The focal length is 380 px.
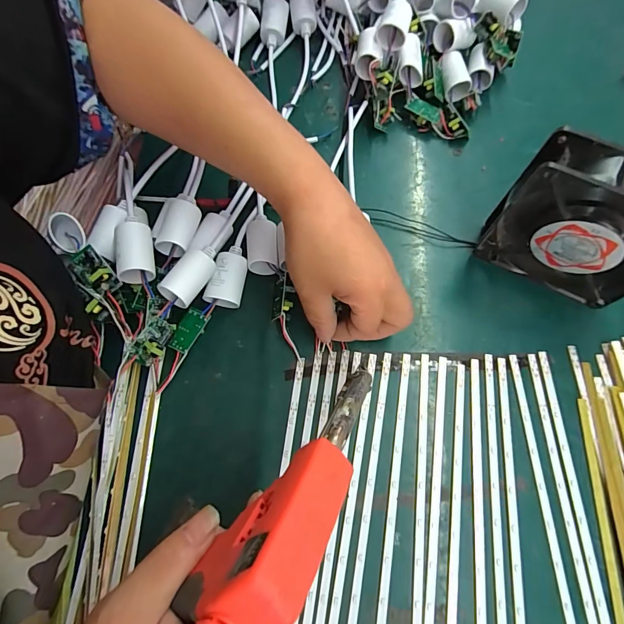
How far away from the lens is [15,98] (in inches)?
9.05

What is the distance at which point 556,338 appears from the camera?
32.9 centimetres

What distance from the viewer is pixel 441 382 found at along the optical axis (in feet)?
1.03

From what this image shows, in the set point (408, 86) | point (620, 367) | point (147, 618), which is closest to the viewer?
point (147, 618)

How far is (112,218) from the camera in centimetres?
31.3

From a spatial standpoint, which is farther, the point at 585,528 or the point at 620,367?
the point at 620,367

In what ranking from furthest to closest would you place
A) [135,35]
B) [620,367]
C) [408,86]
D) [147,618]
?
[408,86] → [620,367] → [135,35] → [147,618]

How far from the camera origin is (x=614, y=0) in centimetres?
48.1

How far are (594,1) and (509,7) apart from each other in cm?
16.8

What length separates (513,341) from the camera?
32.7 cm

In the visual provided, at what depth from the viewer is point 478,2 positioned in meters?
0.43

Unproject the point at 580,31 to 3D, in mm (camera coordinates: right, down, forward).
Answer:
(320, -334, 460)

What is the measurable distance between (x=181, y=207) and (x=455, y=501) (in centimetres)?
32.3

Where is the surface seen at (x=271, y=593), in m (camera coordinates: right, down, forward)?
(-0.015, 0.104, 0.140)

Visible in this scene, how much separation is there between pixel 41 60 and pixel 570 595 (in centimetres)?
49.7

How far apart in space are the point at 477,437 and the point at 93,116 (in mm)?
381

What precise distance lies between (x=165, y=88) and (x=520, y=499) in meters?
0.39

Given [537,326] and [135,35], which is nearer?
[135,35]

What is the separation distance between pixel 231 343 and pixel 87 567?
18.2cm

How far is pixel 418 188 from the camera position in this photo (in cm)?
38.6

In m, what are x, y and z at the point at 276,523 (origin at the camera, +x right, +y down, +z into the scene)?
(-0.015, 0.089, 0.159)

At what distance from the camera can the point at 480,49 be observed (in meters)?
0.42
